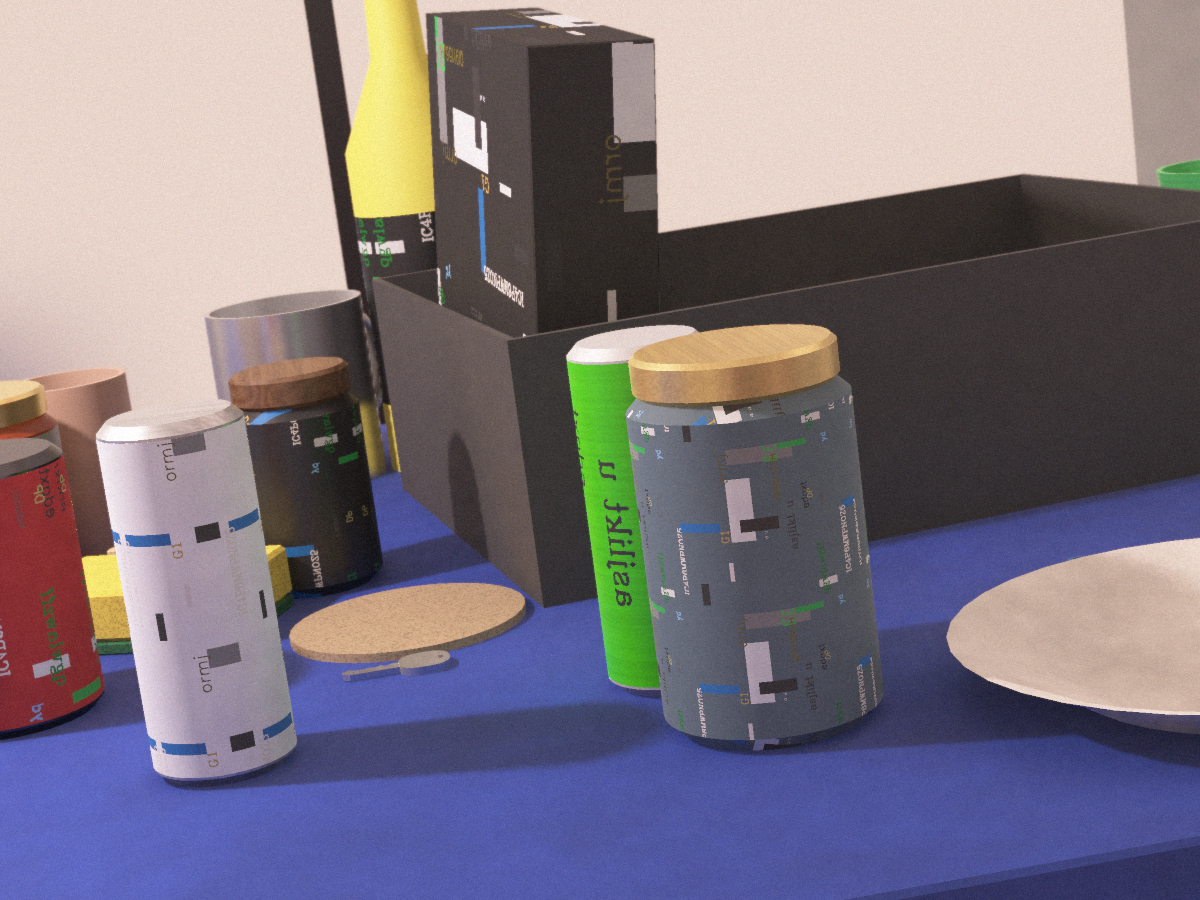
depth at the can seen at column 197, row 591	80.6 centimeters
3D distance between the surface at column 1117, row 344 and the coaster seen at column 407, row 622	35.5 centimeters
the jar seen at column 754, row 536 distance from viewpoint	76.6 centimeters
